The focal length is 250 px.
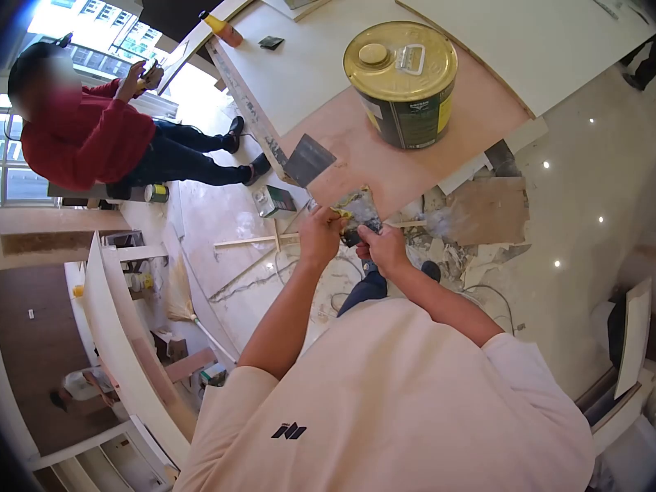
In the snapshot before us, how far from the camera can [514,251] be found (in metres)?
1.055

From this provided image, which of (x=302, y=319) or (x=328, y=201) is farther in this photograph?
(x=328, y=201)

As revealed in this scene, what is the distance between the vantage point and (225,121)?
166.0 cm

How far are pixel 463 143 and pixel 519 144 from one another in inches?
39.05

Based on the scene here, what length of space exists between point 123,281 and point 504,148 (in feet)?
8.538

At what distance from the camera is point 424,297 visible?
381mm

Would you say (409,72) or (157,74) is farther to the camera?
(157,74)

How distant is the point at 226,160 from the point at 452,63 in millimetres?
1671

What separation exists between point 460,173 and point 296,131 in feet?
3.006

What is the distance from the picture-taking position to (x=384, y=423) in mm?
179

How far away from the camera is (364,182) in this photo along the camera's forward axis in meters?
0.498

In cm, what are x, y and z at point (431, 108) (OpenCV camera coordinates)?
(14.4, -19.7, 29.8)

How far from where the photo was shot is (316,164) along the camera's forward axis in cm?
53.2

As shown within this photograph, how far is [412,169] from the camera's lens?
467 millimetres

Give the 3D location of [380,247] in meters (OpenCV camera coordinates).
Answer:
(0.094, 0.002, 0.445)

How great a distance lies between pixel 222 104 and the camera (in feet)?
5.634

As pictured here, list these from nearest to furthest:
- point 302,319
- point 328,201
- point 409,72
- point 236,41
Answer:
point 409,72 → point 302,319 → point 328,201 → point 236,41

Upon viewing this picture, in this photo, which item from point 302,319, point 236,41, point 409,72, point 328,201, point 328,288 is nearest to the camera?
point 409,72

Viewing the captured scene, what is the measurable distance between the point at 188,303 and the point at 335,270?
137.9cm

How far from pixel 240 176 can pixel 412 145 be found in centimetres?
116.0

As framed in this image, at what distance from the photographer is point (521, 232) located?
1.020 meters

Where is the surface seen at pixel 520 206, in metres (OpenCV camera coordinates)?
(0.984, -0.209, 1.011)
